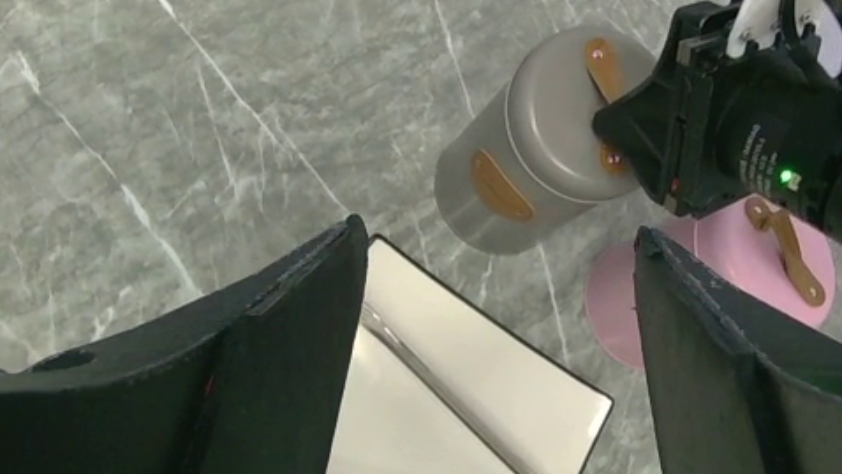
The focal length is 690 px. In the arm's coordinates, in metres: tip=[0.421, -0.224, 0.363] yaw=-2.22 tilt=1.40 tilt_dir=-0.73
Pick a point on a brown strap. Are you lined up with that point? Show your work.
Brown strap: pixel (765, 219)
Going straight down, the gripper lands at: (274, 422)
Offset right in the image ≈ 0.257 m
Offset up in the image ≈ 0.122 m
Image right, in the arm's axes = (cos(yaw), sin(yaw)) = (cos(-2.22), sin(-2.22)) = (-0.605, -0.797)
Image up, in the arm's axes = (-sin(yaw), cos(yaw)) = (0.797, -0.605)
Move = offset right × image right + offset up × image up = 0.257 × (-0.605, -0.797) + 0.122 × (0.797, -0.605) = (-0.058, -0.279) m
Target = tip + move = (0.421, -0.224) + (-0.058, -0.279) = (0.363, -0.503) m
Distance to move = √((-0.058)² + (-0.279)²) = 0.285 m
Lined up (within 0.02 m)? 0.285 ≥ 0.02, so no
